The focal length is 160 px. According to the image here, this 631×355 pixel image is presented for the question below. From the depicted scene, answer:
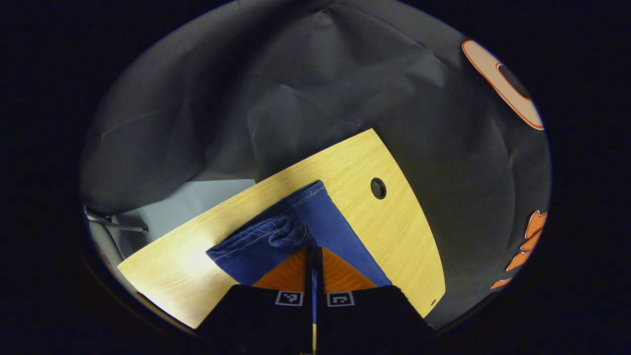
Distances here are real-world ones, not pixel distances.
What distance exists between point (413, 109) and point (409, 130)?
0.069 meters

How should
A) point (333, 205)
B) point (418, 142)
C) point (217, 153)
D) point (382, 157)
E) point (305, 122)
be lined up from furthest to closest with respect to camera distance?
point (217, 153)
point (305, 122)
point (382, 157)
point (418, 142)
point (333, 205)

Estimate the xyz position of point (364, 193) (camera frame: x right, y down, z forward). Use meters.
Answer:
(0.110, 0.032, 0.353)

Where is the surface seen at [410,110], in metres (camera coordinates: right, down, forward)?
(0.243, -0.207, 0.315)

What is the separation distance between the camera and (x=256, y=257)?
19.3 cm

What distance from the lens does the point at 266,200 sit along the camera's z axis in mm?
248

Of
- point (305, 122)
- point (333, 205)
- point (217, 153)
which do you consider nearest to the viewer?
point (333, 205)

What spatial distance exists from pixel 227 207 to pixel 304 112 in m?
0.426

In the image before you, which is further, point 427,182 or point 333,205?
point 427,182

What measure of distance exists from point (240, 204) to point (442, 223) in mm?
596

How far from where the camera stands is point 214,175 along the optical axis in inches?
32.39

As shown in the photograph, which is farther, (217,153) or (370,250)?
(217,153)

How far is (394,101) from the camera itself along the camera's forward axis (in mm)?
332

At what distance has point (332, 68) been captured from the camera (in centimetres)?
33.5

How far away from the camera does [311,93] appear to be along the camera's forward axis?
16.86 inches

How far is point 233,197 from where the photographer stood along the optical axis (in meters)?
0.224

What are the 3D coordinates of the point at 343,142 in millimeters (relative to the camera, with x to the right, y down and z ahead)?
(68, -112, 381)

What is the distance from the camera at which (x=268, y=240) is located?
0.211 metres

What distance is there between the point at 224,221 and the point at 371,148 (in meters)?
0.410

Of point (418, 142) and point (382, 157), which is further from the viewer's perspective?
point (382, 157)

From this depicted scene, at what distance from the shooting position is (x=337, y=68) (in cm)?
33.0

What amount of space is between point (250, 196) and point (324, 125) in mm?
393

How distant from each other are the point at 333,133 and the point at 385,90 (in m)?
0.253
